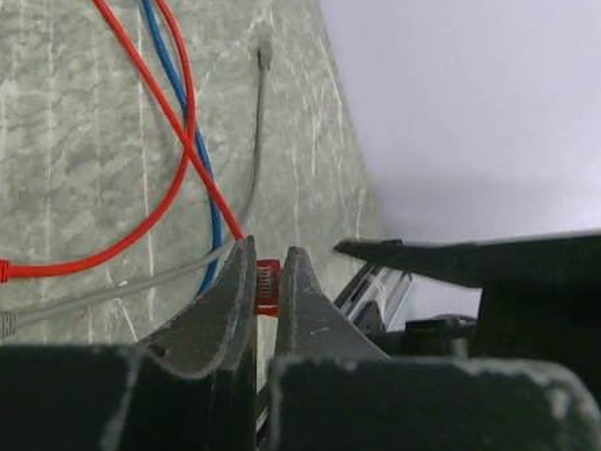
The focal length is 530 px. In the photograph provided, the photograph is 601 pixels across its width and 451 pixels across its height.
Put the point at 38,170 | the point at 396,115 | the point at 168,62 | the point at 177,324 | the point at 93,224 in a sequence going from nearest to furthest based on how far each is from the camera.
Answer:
the point at 177,324, the point at 38,170, the point at 93,224, the point at 168,62, the point at 396,115

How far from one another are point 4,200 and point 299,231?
0.32 m

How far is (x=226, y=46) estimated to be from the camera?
49.2cm

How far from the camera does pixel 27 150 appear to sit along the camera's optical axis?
285 mm

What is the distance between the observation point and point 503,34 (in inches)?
27.47

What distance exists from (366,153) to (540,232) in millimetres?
279

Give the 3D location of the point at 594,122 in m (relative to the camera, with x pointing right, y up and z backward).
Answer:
(0.389, 0.137, -0.689)

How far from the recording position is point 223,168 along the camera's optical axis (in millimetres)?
451

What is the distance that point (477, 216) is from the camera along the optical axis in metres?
0.79

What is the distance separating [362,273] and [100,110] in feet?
1.44

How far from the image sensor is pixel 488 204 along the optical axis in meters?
0.78

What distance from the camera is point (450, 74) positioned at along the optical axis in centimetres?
74.0

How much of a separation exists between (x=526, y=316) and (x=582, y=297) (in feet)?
0.09

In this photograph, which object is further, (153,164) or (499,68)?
(499,68)

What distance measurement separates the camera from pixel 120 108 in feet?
1.16

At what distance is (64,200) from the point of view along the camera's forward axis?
0.991 ft

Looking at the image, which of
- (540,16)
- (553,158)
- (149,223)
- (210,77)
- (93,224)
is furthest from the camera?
(553,158)

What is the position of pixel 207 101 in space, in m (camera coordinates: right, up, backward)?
(-0.080, 0.106, -0.447)

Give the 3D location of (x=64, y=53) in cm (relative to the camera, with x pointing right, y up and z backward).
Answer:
(-14.6, 10.6, -31.8)

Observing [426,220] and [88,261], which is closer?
[88,261]

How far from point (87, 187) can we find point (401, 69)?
563 mm

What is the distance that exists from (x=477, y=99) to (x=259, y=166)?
393 millimetres

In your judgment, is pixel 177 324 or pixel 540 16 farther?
pixel 540 16
